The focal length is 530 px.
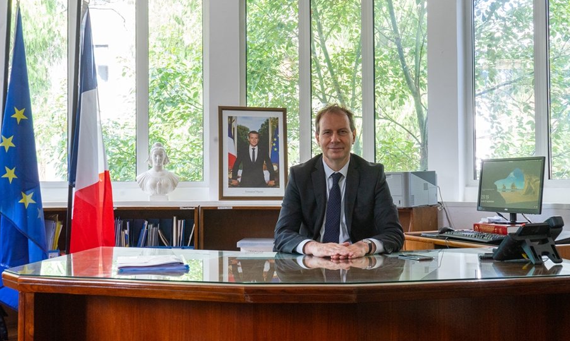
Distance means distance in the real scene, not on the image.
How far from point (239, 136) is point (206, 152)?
18.1 inches

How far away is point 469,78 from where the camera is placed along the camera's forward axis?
13.6 ft

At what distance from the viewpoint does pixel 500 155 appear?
3.99 meters

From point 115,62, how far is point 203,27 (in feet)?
2.75

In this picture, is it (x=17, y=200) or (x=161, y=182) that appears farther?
(x=161, y=182)

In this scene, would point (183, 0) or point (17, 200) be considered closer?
point (17, 200)

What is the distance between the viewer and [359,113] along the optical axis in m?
4.63

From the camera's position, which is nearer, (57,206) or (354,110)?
(57,206)

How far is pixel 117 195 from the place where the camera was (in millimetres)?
4444

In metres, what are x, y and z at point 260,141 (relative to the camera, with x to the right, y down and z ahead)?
(-0.20, -0.24, 4.41)

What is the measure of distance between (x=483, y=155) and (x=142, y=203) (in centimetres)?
265

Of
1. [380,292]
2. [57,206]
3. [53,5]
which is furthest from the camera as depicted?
[53,5]

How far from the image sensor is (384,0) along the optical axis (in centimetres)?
457

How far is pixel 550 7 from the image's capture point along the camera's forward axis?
3723 mm

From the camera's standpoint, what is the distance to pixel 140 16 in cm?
468

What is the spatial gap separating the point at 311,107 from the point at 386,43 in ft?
2.80

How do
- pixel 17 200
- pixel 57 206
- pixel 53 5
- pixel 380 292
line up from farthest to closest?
pixel 53 5, pixel 57 206, pixel 17 200, pixel 380 292

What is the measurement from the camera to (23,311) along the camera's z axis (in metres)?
1.57

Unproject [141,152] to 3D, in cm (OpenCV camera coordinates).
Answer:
(-126, -16, 462)

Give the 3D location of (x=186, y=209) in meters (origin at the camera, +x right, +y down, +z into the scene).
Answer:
(-0.79, 0.32, 4.21)

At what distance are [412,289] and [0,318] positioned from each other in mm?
3119

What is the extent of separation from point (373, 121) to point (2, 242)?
2980 mm

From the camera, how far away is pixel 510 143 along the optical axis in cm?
393
